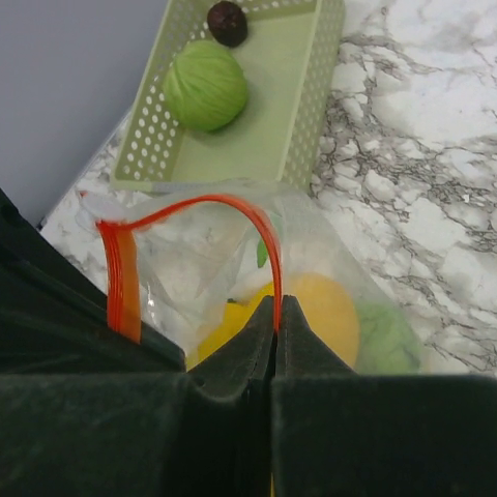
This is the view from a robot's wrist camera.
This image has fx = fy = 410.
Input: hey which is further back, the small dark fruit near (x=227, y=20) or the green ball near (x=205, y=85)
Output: small dark fruit
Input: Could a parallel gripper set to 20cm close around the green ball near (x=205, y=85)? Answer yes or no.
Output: Yes
